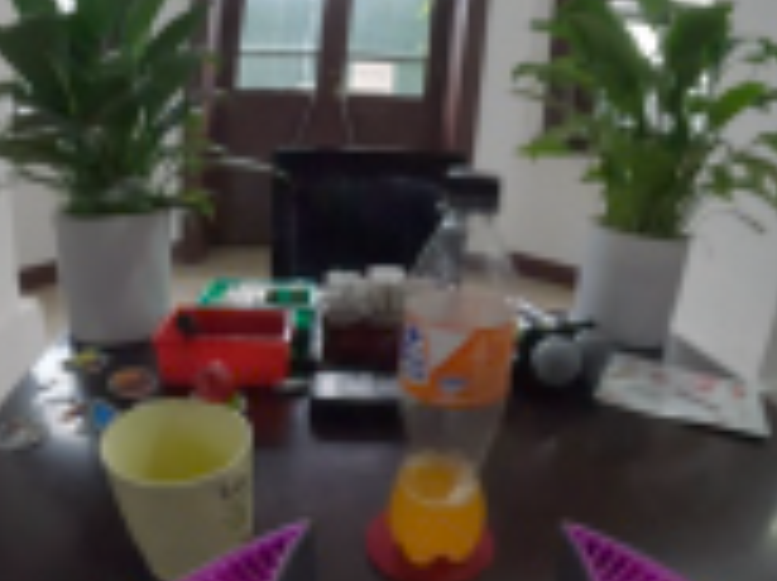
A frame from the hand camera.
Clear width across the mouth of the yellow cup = 8.3 centimeters
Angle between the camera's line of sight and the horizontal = 17°
